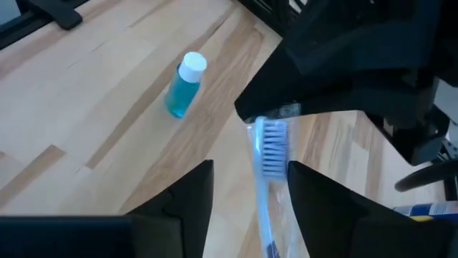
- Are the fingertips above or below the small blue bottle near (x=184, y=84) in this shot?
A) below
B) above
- A
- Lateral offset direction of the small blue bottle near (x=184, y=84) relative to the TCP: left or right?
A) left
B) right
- A
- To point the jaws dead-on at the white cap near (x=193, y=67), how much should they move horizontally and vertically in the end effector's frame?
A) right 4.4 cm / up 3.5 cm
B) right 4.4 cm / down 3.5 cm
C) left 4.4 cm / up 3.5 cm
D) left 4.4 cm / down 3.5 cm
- C
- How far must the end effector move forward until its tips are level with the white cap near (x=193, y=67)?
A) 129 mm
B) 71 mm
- A
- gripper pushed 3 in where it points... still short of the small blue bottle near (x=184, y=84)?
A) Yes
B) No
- A
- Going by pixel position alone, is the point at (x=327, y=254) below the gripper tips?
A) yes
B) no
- A
